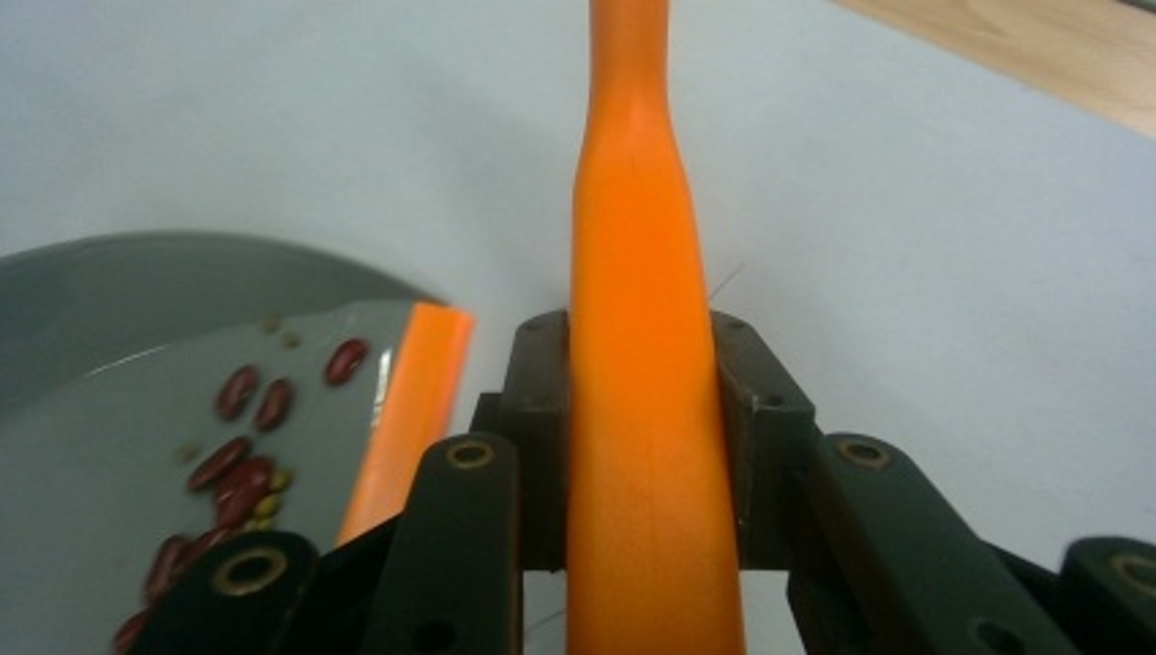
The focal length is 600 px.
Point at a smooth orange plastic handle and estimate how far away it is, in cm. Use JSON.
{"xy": [652, 558], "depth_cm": 7.4}
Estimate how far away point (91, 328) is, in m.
0.180
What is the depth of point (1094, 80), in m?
0.226
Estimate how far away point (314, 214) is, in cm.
19.5
